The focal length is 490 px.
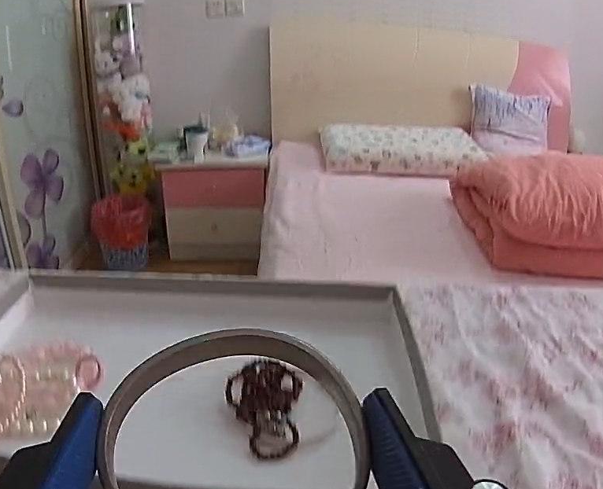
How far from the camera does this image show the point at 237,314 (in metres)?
0.401

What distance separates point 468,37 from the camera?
2.073 m

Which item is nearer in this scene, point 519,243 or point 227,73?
point 519,243

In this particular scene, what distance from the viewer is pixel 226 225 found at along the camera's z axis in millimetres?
2086

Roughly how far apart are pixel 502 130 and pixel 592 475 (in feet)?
6.828

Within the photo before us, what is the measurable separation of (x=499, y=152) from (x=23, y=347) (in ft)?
6.552

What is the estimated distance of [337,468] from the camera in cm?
26.0

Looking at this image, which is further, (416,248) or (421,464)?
(416,248)

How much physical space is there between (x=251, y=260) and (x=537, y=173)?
4.251ft

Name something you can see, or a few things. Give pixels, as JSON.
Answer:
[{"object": "open silver cuff bangle", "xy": [236, 351]}]

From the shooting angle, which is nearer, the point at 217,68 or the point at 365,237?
the point at 365,237

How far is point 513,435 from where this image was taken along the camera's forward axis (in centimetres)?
28.0

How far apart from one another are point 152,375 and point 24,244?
70.53 inches

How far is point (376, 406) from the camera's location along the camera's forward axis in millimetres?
106

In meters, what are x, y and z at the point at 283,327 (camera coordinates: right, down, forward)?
(-0.014, 0.067, 0.389)

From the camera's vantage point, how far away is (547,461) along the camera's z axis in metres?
0.260

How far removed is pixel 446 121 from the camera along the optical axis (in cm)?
219.3

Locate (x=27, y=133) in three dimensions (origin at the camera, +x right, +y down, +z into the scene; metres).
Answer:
(-1.030, -0.445, 1.611)
